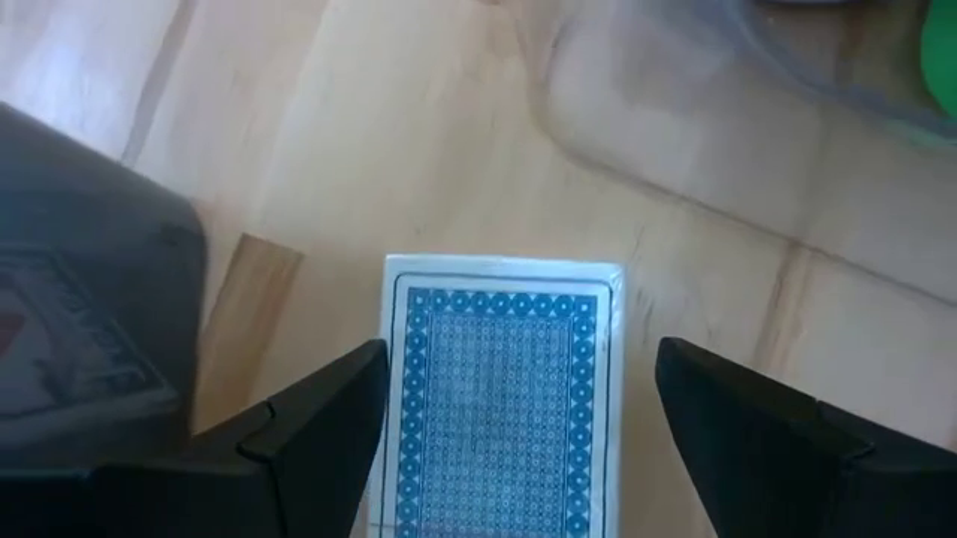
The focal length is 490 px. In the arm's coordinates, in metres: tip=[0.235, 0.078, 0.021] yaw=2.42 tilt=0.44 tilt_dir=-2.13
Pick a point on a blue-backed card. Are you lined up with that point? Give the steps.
Blue-backed card: pixel (501, 396)
Spot straight below the gripper: (527, 354)
Error right in the image ≈ -0.006 m
Error up in the image ≈ -0.011 m
Image right, in the arm's axes = (cos(yaw), sin(yaw)) = (cos(2.42), sin(2.42)) = (-0.751, 0.661)
Image up, in the arm's axes = (-sin(yaw), cos(yaw)) = (-0.661, -0.751)
Move = error right * image right + error up * image up = -0.006 * (-0.751, 0.661) + (-0.011) * (-0.661, -0.751) = (0.012, 0.004) m
New position = tip + move = (0.235, 0.078) + (0.012, 0.004) = (0.247, 0.082) m
Length of the move = sqrt(0.012^2 + 0.004^2) = 0.013 m
Lined up (within 0.02 m)? 0.013 < 0.02, so yes
